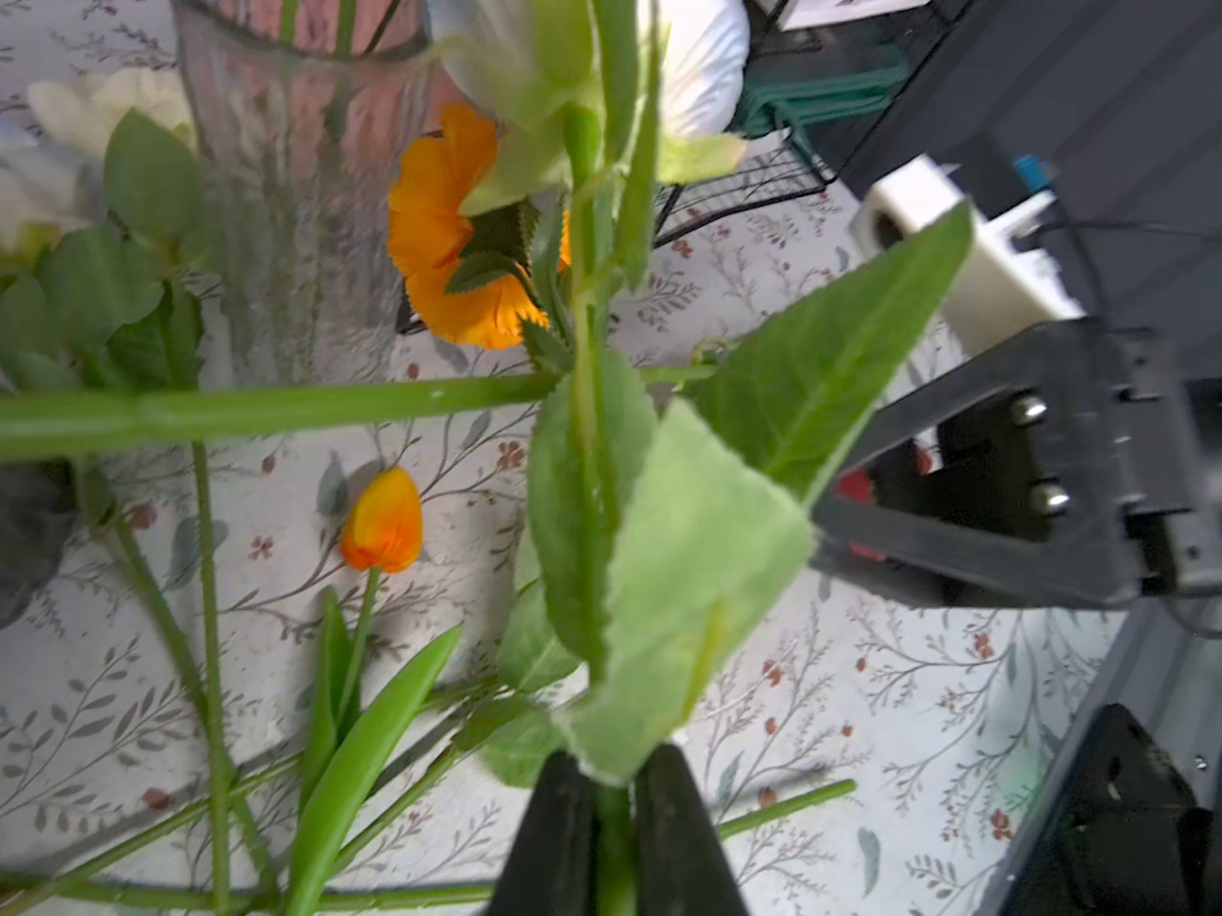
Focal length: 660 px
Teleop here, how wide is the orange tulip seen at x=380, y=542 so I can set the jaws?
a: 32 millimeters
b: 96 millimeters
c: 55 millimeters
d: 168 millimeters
a
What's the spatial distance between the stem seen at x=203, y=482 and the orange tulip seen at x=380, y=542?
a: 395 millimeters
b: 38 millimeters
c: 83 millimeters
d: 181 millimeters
c
